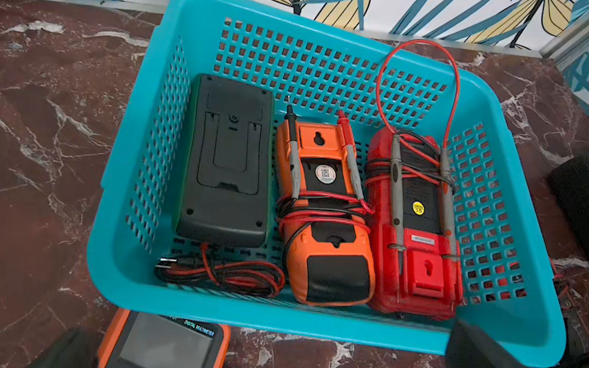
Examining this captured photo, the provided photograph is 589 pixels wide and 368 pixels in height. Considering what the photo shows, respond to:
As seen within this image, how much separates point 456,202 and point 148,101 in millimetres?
323

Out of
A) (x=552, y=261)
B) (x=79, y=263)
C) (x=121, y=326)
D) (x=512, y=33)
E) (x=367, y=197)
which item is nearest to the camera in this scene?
(x=121, y=326)

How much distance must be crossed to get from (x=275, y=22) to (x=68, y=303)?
0.945ft

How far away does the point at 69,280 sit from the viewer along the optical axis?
0.978 feet

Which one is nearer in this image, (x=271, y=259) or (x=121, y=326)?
(x=121, y=326)

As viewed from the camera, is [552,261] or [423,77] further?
[552,261]

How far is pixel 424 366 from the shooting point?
0.381 metres

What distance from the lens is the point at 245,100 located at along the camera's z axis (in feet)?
1.243

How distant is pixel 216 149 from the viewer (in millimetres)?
333

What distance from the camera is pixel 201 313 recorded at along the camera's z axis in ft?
0.741

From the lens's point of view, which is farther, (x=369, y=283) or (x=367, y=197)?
(x=367, y=197)

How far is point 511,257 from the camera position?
35.0 centimetres

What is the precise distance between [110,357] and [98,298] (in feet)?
0.206

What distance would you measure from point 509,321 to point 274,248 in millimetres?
206

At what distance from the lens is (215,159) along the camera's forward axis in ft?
1.067

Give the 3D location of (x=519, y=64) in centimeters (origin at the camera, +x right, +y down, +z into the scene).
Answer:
(39.0, -19.8, 65.4)

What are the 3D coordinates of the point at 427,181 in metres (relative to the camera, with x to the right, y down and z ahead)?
(0.134, -0.005, 0.392)

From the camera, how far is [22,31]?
35.6 cm

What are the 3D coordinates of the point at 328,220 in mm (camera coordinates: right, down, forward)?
(28, 28, 337)

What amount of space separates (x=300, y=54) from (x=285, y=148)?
0.094m

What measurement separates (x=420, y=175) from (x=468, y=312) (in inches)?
4.82

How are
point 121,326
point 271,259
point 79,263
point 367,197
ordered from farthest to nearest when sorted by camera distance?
1. point 367,197
2. point 271,259
3. point 79,263
4. point 121,326

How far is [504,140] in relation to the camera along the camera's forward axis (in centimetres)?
38.3
